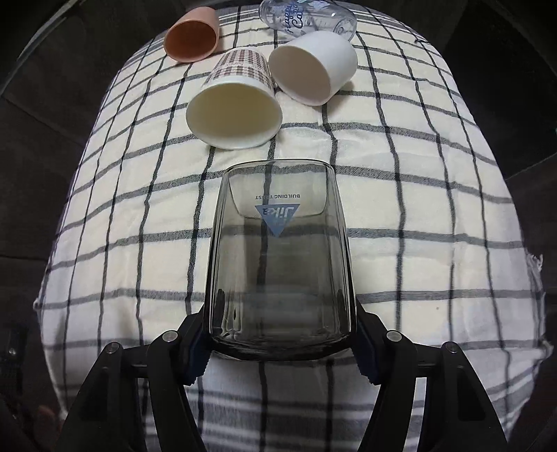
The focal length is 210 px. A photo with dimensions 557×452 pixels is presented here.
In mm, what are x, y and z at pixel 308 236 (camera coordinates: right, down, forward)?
(12, -1, 99)

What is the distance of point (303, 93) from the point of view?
0.550 feet

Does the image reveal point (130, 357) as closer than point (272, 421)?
Yes

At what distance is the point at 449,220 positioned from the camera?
0.508 ft

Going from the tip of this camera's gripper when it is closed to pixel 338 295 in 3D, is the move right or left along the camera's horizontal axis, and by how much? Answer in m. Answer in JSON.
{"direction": "right", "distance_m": 0.023}

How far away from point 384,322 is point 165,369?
15.9 centimetres

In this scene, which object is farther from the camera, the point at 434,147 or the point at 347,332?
the point at 434,147

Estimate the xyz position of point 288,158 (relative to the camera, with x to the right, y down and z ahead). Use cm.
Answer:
(0.5, -6.8, 17.2)

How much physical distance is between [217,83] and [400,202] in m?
0.169

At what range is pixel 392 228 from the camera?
0.523ft

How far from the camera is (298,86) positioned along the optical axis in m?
0.163

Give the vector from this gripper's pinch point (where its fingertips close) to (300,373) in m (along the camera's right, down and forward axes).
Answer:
(0.015, 0.075, 0.023)

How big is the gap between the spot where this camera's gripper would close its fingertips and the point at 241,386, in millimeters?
104

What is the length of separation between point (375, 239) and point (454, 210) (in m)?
0.096

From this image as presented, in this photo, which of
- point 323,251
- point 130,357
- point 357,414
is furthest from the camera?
point 357,414

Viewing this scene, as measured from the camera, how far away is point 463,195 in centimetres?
15.6

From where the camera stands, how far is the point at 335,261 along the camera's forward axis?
0.095 metres

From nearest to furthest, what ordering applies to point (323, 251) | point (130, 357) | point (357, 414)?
point (130, 357) < point (323, 251) < point (357, 414)

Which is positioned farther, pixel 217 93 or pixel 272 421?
pixel 272 421

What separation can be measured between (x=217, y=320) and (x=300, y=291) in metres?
0.038

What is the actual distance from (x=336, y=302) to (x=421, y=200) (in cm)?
13.9

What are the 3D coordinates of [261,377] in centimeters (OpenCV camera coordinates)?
(-1.7, 11.7, 15.4)

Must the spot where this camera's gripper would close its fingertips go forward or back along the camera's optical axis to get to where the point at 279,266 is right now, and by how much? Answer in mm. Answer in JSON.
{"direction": "back", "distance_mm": 35}

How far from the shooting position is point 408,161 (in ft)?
0.541

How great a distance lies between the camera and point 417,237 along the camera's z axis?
156mm

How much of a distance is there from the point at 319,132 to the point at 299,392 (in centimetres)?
23.1

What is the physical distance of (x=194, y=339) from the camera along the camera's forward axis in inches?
2.92
